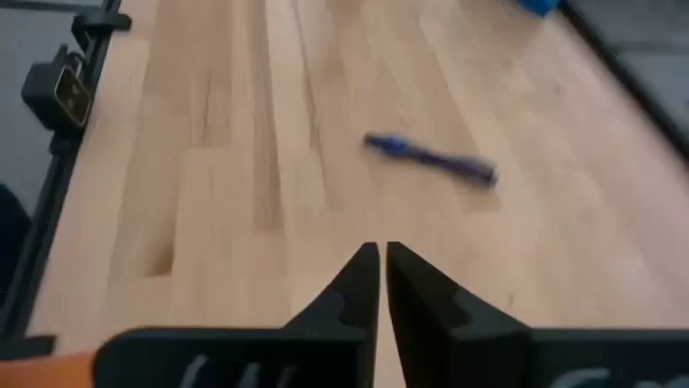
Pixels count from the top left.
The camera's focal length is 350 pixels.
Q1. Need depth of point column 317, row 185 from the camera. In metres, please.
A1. 0.349 metres

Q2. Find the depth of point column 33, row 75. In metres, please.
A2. 0.297 metres

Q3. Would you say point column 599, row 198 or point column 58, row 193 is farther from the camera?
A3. Point column 599, row 198

